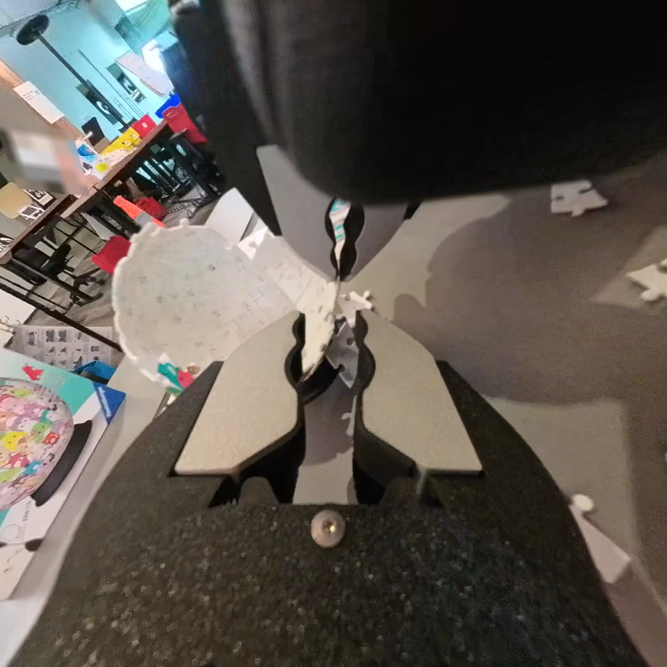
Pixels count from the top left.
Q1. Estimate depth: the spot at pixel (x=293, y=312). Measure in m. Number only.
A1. 0.120

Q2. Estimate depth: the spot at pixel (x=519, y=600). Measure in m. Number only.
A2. 0.041

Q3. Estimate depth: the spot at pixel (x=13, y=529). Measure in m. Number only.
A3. 0.254

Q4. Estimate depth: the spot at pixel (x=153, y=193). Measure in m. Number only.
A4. 4.487

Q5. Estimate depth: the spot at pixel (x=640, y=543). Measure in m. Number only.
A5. 0.098

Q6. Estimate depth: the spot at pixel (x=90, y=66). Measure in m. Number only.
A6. 4.323

